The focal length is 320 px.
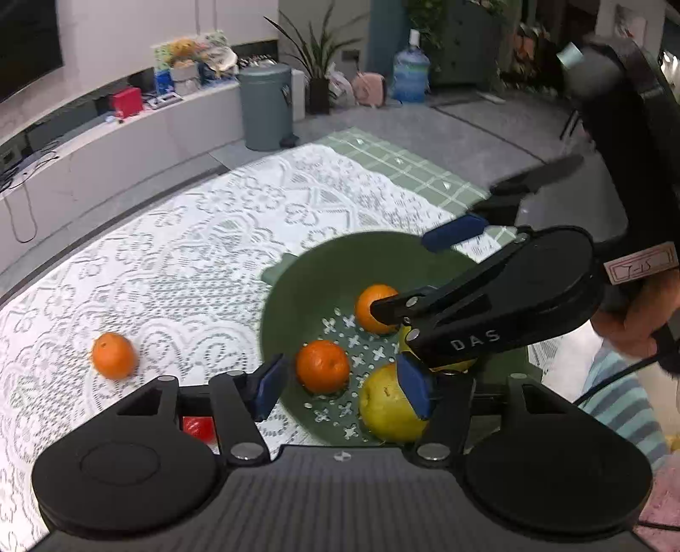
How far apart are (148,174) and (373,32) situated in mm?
1804

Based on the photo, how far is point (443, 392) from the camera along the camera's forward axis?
9.0 cm

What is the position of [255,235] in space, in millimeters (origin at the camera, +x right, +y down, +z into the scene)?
(-108, -61, 384)

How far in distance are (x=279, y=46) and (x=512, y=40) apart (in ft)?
11.78

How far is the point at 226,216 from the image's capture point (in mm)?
407

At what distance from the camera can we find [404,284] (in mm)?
300

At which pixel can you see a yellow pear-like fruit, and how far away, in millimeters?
(388, 403), 200 millimeters

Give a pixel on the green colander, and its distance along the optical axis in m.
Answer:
(305,288), 0.259 m

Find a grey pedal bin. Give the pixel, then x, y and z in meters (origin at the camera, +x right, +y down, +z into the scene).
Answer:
[265,105], at (-0.337, -0.790, 1.218)

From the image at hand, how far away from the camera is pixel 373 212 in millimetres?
424

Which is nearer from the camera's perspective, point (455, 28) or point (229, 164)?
point (229, 164)

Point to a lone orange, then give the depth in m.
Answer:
(114, 356), 0.227 m

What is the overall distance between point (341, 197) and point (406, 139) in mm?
1333

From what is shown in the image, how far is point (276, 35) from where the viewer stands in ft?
4.55

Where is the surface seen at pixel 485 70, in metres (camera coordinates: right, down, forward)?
(1.452, -2.163, 2.420)

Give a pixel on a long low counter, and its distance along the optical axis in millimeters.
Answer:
(127, 127), 998 millimeters

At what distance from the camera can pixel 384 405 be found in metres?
0.20

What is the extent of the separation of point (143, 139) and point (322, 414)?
4.652 ft

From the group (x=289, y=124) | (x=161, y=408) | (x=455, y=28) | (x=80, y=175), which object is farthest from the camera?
(x=455, y=28)

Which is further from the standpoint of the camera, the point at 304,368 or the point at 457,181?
the point at 457,181

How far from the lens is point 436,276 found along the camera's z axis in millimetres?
282

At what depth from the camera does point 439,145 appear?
1.54 metres
